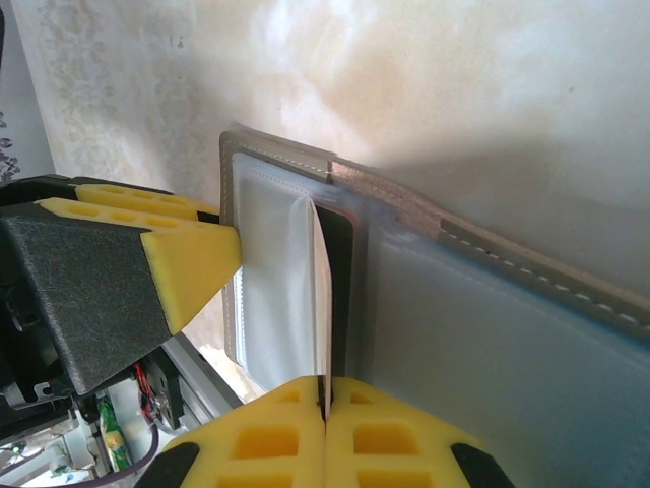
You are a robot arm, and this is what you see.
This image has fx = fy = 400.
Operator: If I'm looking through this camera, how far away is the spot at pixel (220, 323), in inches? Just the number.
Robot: 8.4
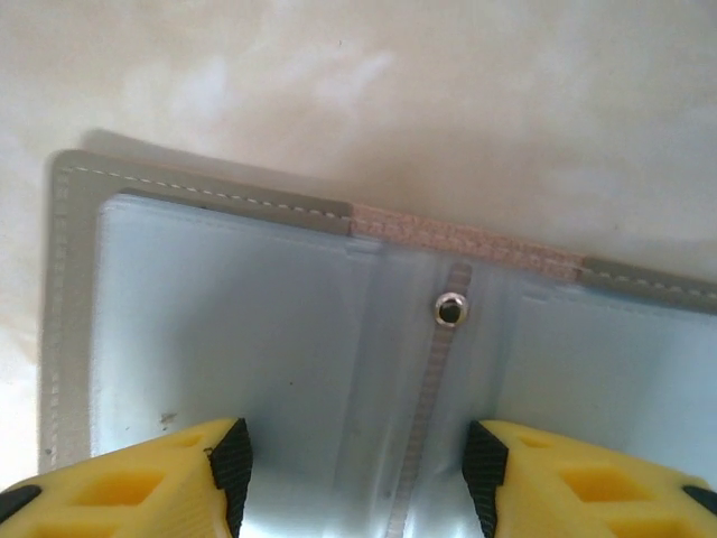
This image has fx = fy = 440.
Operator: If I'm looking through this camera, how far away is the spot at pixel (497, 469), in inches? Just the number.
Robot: 3.2
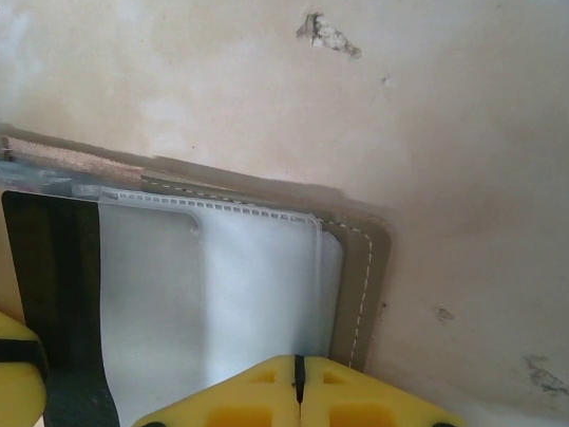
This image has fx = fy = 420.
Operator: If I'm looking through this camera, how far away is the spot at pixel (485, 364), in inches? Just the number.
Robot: 3.2
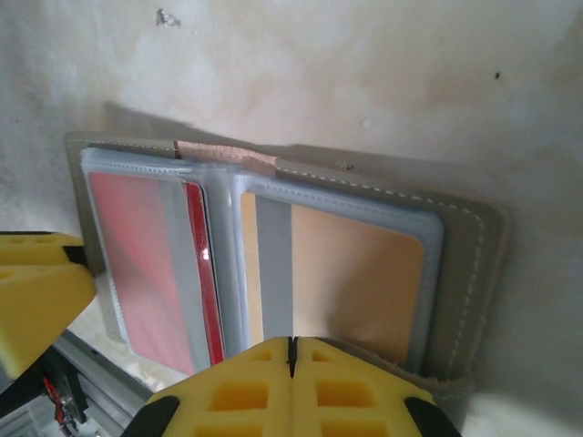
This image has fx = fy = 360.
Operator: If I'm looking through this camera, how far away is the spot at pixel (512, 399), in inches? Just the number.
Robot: 3.3
